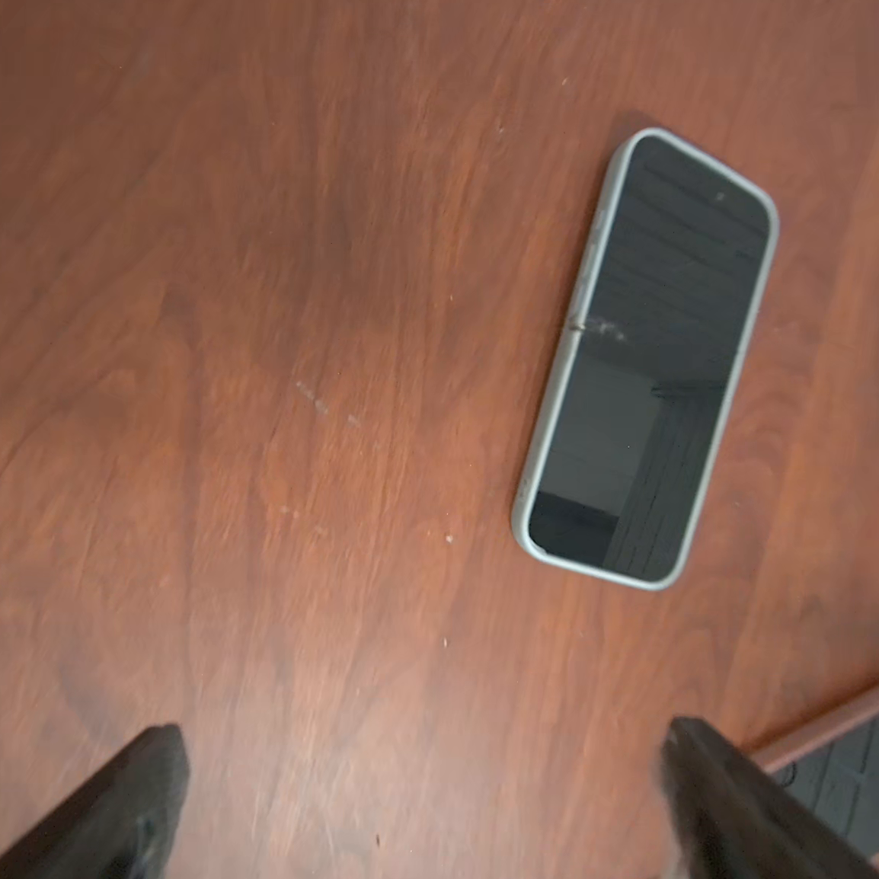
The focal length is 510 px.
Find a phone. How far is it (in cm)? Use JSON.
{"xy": [686, 228], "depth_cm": 19.7}
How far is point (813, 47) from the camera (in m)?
0.222
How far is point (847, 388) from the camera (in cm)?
24.3
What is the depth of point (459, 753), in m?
0.193
